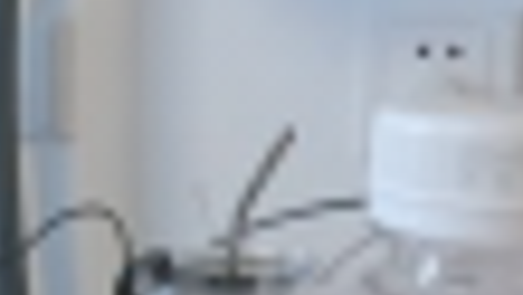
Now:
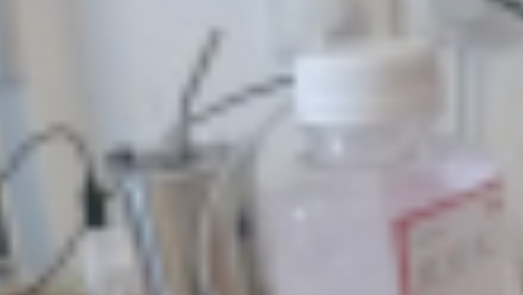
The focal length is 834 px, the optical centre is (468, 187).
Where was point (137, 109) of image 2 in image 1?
[187, 204]
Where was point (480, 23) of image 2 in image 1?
out of view
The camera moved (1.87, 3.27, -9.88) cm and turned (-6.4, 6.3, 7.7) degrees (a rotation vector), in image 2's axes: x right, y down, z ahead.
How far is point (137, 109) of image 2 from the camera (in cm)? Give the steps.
Match in image 1: (187, 204)
Lens distortion: too large to triangulate
Estimated depth ≈ 54.8 cm
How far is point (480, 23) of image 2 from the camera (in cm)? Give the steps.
Match in image 1: out of view, so can't triangulate
Estimated depth ≈ 51.4 cm
